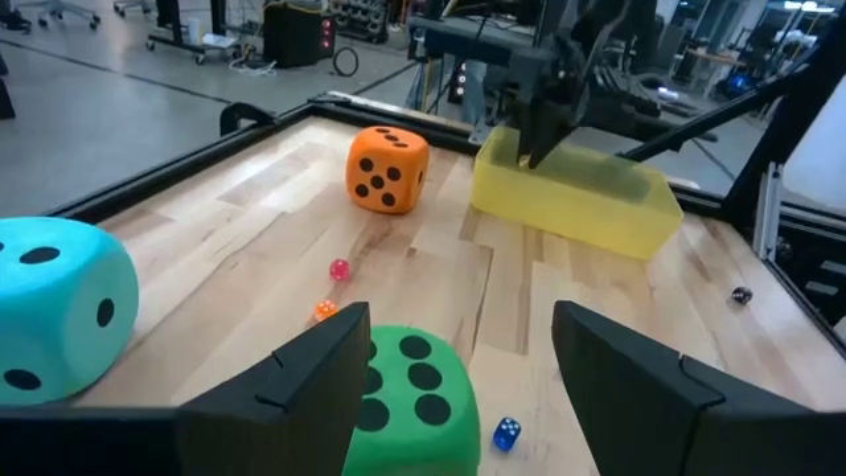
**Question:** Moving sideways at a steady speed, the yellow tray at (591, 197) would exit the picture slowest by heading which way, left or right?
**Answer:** left

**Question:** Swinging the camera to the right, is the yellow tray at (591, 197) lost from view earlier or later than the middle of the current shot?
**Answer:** later

